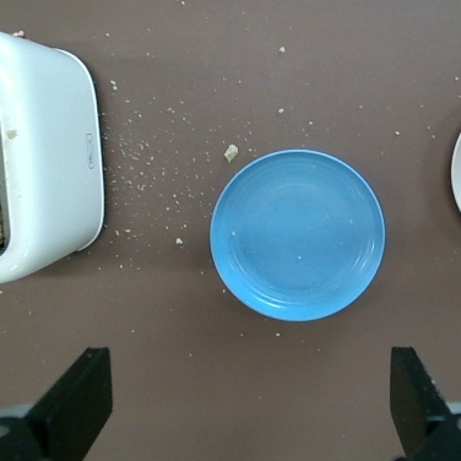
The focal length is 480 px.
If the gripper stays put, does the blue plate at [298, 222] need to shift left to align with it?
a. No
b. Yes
b
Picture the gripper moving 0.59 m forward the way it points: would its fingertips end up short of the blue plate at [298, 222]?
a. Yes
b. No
b
